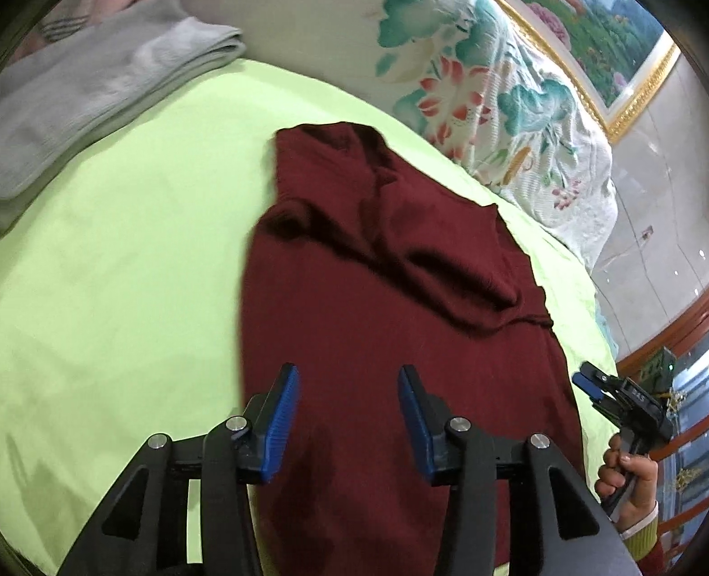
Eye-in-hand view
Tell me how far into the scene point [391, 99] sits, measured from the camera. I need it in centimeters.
42.9 cm
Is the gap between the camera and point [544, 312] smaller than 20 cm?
no
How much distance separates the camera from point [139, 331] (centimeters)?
13.0 cm
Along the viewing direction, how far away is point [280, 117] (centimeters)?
30.2 cm
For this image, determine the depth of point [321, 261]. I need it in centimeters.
22.1 cm
